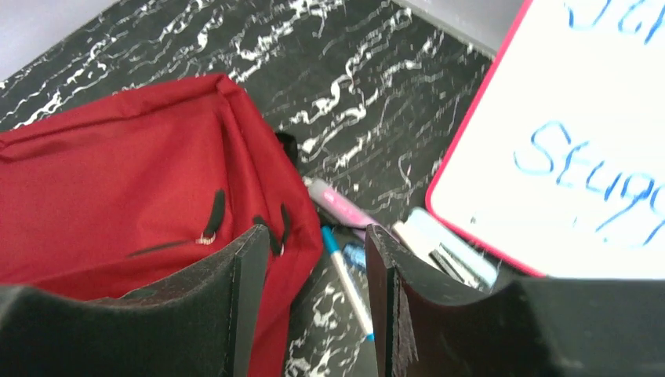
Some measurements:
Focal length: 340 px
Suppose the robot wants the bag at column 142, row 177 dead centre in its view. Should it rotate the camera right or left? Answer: left
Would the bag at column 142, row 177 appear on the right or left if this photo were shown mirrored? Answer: right
